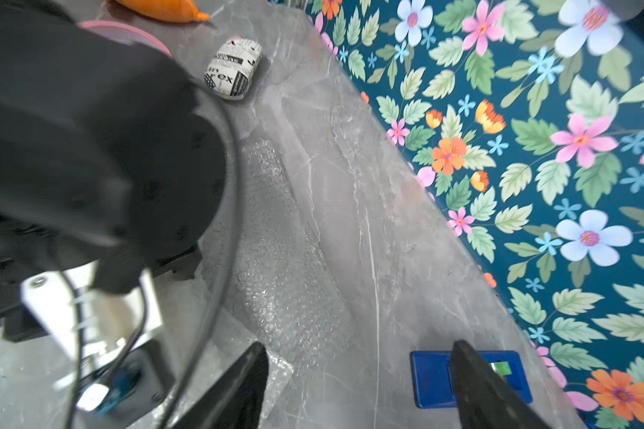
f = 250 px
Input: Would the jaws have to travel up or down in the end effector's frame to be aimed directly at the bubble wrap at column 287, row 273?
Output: down
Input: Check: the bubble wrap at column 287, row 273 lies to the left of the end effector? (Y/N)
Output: Y.
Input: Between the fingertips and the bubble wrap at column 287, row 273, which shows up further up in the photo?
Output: The bubble wrap at column 287, row 273.
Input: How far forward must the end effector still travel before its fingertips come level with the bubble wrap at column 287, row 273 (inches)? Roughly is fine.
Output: 8
